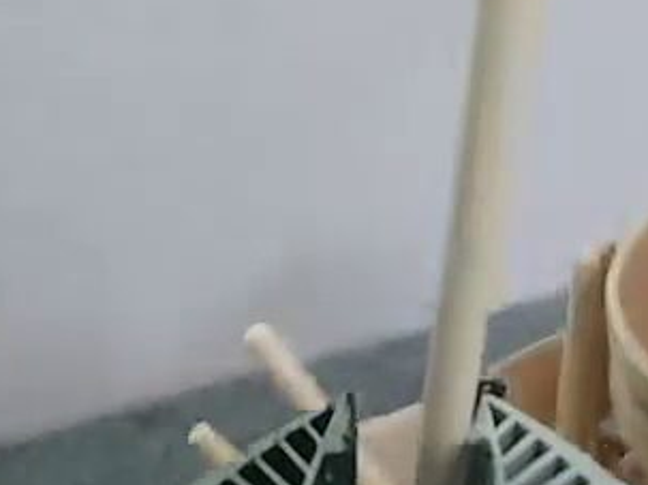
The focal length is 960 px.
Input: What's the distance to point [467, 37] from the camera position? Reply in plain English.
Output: Approximately 0.382 m.
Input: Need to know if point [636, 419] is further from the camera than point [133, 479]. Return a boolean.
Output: False
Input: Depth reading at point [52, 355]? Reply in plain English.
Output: Around 0.434 m.
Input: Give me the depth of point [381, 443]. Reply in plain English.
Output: Around 0.198 m.
